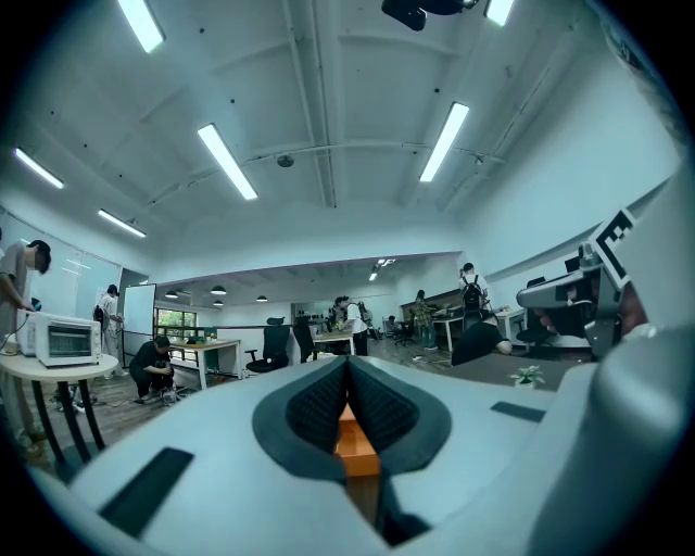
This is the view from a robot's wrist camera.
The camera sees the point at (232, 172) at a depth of 1.55 meters.
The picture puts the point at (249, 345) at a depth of 2.67 meters.
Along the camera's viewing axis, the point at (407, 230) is 3.26 meters out.
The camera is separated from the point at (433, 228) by 3.27 meters.
